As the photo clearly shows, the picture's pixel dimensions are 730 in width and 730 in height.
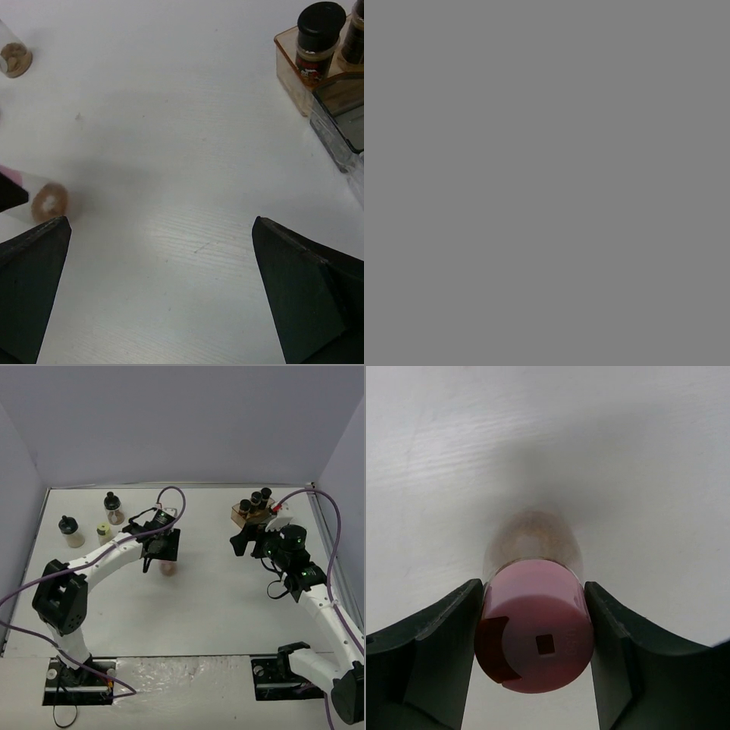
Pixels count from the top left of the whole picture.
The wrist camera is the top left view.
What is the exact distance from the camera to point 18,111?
0.499 metres

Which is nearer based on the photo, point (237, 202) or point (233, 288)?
point (233, 288)

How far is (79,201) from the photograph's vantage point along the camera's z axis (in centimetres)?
41.1

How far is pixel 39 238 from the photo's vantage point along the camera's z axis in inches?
4.37

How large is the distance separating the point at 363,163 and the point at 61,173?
37.0 cm

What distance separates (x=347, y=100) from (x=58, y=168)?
0.383 metres

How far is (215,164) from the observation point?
38.0cm

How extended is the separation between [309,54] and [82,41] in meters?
0.378

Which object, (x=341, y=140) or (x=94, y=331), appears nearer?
(x=341, y=140)

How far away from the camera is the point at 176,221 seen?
1.210ft

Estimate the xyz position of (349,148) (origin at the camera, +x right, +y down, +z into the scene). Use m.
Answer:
(0.155, -0.032, 0.295)

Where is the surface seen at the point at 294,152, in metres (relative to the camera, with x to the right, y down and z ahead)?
(0.129, -0.034, 0.362)

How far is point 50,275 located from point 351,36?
1.204ft

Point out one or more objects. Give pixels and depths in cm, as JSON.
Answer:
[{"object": "rack", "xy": [290, 79], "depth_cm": 35.2}]

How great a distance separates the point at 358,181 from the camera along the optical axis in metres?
0.313

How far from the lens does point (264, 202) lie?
1.153ft

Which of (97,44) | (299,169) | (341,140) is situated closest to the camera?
(341,140)

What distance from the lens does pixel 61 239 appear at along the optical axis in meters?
0.135
